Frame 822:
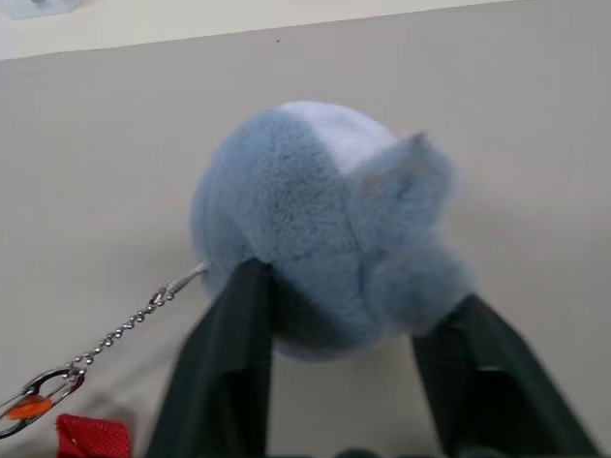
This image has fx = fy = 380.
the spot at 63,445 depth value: 12.5 cm.
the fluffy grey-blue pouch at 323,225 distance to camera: 7.8 cm.
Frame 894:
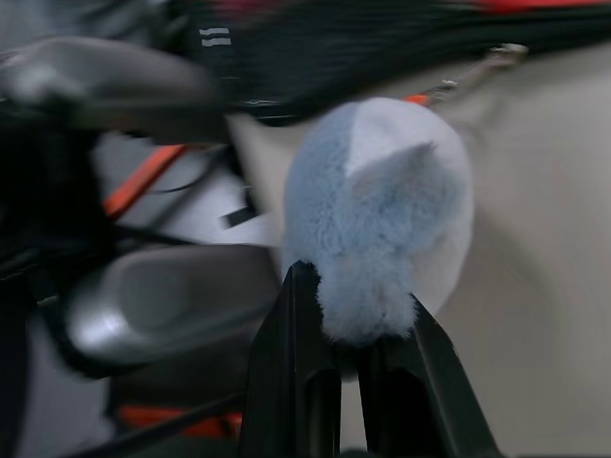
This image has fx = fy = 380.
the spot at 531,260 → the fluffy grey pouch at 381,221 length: 11.0 cm.
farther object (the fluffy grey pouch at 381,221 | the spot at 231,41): The spot at 231,41.
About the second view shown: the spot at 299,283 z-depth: 7.3 cm.
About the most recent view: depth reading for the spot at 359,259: 6.7 cm.
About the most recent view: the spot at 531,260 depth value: 14.9 cm.
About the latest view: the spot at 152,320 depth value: 28.1 cm.
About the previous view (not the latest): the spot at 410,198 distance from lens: 6.7 cm.
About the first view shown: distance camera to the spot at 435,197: 6.8 cm.
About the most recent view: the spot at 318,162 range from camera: 8.3 cm.
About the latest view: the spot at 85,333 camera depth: 27.5 cm.
